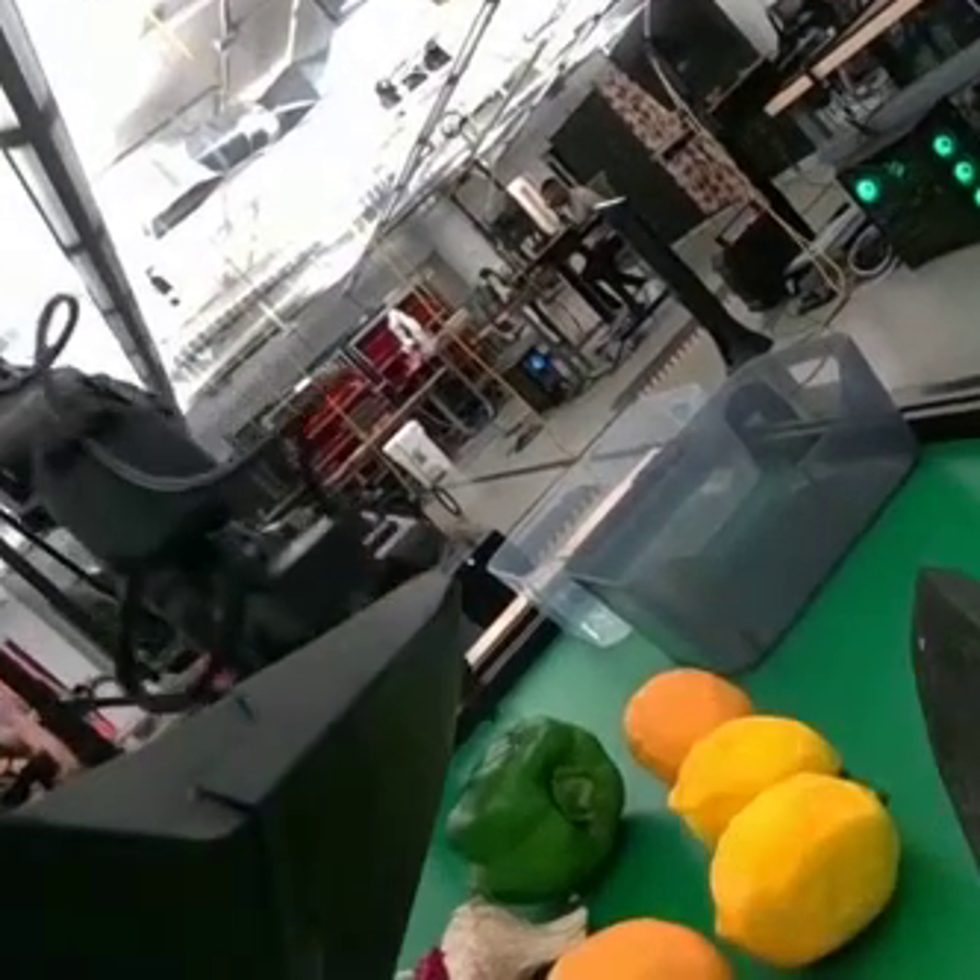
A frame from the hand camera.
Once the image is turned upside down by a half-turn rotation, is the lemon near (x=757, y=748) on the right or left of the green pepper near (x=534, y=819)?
left

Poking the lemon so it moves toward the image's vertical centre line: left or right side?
right

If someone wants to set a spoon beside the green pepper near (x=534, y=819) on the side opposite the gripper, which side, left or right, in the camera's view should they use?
left

